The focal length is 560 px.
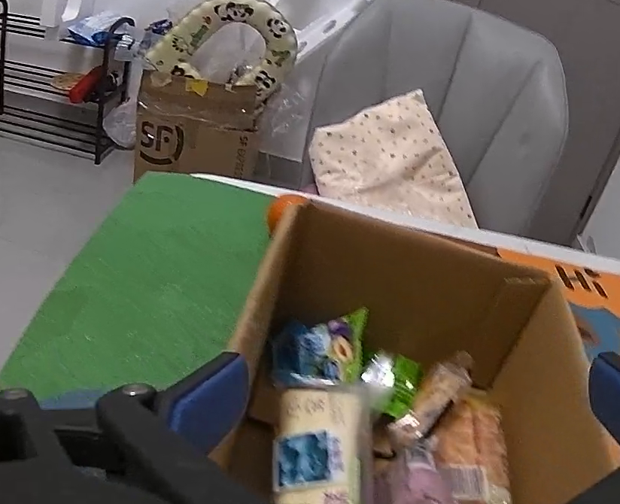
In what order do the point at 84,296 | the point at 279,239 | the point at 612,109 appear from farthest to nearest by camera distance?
the point at 612,109
the point at 84,296
the point at 279,239

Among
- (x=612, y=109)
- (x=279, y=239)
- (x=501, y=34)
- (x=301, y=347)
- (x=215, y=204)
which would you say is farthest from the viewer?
(x=612, y=109)

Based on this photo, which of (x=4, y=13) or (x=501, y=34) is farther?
(x=4, y=13)

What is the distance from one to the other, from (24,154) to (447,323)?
195.5 centimetres

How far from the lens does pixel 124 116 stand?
1897 millimetres

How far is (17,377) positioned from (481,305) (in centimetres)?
26.6

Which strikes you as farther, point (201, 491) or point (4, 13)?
point (4, 13)

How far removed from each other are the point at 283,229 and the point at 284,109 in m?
1.613

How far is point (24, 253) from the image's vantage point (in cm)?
144.1

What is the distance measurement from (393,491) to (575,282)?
351 mm

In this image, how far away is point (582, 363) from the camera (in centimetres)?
23.4

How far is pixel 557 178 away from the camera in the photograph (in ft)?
6.358

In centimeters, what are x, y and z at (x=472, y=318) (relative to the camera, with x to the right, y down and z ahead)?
(9.2, 3.9, 31.0)

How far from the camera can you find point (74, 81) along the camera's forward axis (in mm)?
1815

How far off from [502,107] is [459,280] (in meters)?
0.773

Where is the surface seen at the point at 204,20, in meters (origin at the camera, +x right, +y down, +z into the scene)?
(-0.309, -0.620, 1.430)

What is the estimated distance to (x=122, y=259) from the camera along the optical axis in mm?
385

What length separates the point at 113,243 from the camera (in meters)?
0.397

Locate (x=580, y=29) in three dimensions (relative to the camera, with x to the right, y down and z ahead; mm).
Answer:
(895, -762, 1637)

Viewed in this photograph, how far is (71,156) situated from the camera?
1.909 m

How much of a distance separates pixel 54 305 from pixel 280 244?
170 millimetres

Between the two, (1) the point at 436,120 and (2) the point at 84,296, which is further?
(1) the point at 436,120

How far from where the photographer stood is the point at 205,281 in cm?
38.6
